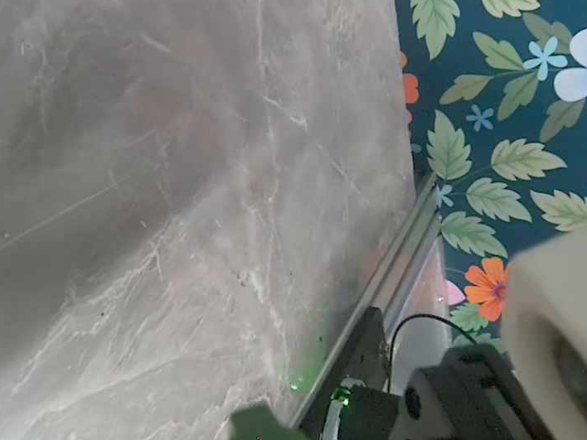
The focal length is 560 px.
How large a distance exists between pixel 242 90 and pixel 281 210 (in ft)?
0.263

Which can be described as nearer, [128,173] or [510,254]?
[128,173]

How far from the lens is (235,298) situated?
1.028 feet

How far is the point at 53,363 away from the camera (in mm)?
212

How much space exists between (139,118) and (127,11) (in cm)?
4.3

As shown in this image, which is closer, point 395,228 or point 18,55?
point 18,55

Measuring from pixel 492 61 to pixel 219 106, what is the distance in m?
0.380

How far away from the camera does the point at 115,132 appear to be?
0.744 feet

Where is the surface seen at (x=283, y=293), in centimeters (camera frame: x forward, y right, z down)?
(36.2, -0.8, 4.2)

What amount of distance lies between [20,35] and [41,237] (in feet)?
0.223

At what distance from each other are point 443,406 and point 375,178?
0.352 m

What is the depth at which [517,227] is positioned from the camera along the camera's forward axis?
2.095 feet

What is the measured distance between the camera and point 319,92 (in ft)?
1.266

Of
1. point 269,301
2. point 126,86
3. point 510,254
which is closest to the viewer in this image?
point 126,86

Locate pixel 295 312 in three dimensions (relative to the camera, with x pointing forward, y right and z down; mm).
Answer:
(378, 0, 56)

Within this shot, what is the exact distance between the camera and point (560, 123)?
1.855 ft

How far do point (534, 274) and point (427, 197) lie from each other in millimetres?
560

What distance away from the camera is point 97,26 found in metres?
0.213

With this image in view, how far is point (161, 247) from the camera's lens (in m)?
0.257

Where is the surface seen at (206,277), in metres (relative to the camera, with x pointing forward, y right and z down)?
(0.291, -0.046, 0.026)

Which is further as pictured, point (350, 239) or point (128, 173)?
point (350, 239)

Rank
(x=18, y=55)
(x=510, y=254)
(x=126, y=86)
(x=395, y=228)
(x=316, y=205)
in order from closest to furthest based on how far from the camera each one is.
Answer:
(x=18, y=55), (x=126, y=86), (x=316, y=205), (x=395, y=228), (x=510, y=254)

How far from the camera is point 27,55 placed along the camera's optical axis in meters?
0.188
